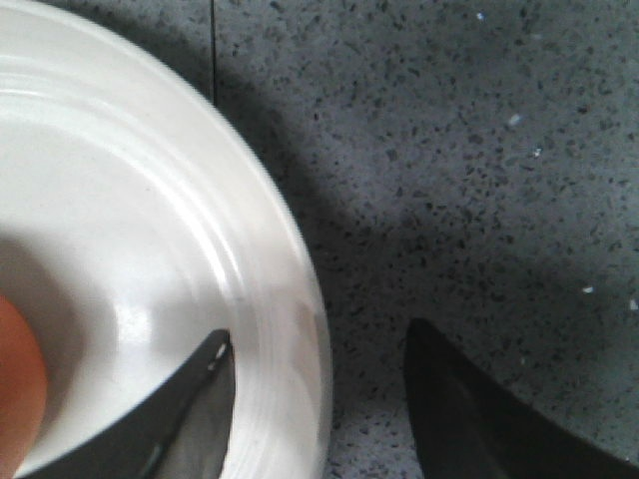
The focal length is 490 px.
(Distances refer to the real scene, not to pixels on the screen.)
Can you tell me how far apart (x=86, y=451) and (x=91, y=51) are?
0.335ft

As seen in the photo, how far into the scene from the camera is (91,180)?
0.151 m

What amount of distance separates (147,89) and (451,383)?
10.4 centimetres

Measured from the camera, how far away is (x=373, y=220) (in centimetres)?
15.1

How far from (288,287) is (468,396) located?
0.065 metres

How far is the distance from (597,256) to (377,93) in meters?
0.083

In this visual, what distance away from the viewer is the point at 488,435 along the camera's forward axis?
69 mm

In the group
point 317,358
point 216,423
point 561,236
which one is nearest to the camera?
point 216,423

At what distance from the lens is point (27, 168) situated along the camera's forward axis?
0.495 feet

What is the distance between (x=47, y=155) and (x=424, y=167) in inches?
4.51

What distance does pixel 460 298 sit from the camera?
152 millimetres

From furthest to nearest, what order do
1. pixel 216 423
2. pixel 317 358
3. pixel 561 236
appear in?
pixel 561 236, pixel 317 358, pixel 216 423

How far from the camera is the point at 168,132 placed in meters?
0.140

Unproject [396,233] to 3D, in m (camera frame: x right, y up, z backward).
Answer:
(0.025, -0.002, -0.151)

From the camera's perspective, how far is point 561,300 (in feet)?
0.497

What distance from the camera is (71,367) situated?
155 mm

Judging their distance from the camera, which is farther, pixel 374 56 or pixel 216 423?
pixel 374 56

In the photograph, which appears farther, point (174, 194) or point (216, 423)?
point (174, 194)

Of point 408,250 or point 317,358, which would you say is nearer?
point 317,358

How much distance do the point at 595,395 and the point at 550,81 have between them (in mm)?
97

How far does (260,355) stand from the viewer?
0.497ft

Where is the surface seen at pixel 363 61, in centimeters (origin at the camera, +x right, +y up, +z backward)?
(1.4, 5.0, -14.9)

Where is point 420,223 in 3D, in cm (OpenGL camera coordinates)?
(3.2, 0.1, -15.1)
